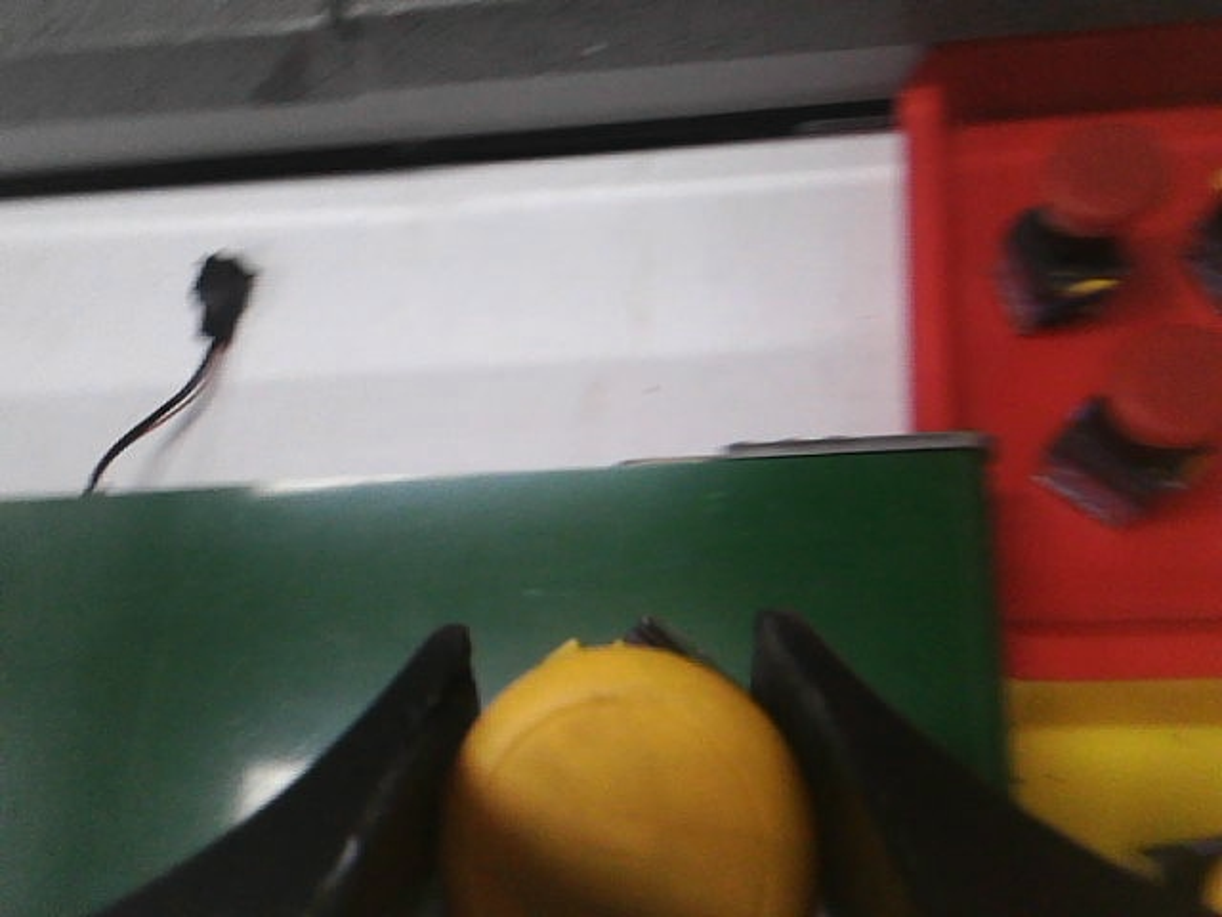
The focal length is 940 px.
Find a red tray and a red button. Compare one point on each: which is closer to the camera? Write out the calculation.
Red tray: pixel (1100, 602), depth ~ 31.2 cm
Red button: pixel (1165, 392), depth ~ 26.2 cm
Compare the depths: 26.2 < 31.2
Closer: red button
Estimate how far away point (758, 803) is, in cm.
8.6
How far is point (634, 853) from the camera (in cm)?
8.5
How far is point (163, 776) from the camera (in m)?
0.281
